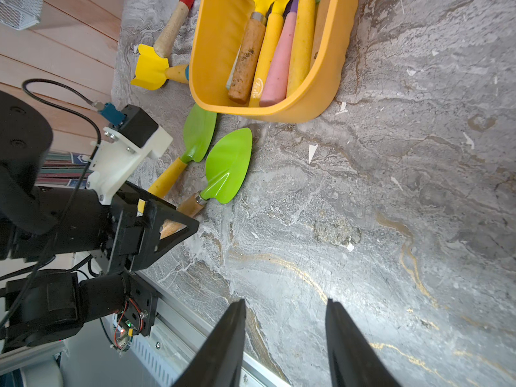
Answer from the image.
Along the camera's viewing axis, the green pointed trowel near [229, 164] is 274 mm out.
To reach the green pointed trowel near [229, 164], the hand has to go left.
